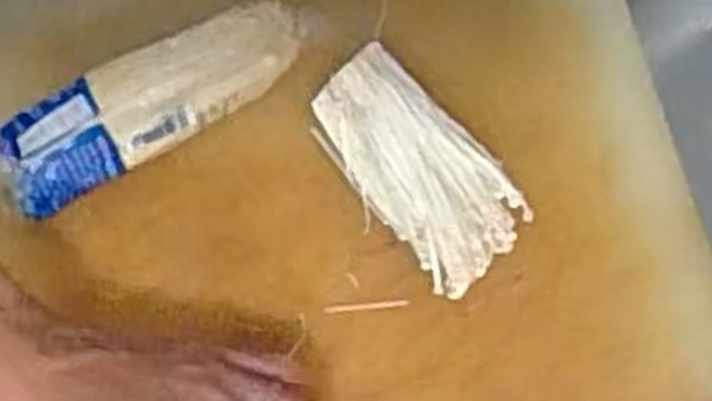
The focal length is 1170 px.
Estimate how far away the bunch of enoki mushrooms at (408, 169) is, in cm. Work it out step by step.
Edge pixels: (338, 70), (493, 262)
Physical size ≈ 13.0 cm
Size in pixels = sqrt((493 - 338)^2 + (262 - 70)^2) = 247 px
Depth = focal length * physical size / size in pixels = 1170 * 13.0 / 247 = 61.6 cm
